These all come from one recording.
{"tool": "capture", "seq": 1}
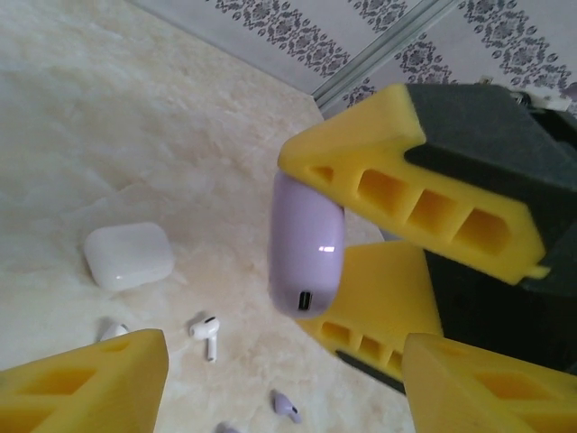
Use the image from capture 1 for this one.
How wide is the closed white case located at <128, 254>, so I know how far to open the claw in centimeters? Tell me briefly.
6 centimeters wide.
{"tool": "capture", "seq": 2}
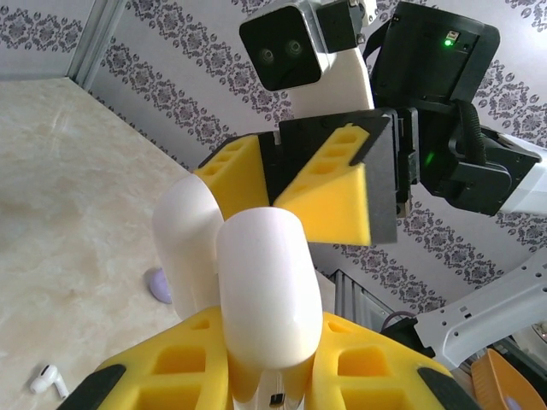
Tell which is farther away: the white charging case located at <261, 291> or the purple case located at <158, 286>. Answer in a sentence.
It would be the purple case.
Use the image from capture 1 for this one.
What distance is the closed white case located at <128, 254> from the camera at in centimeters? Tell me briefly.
Roughly 24 centimeters.
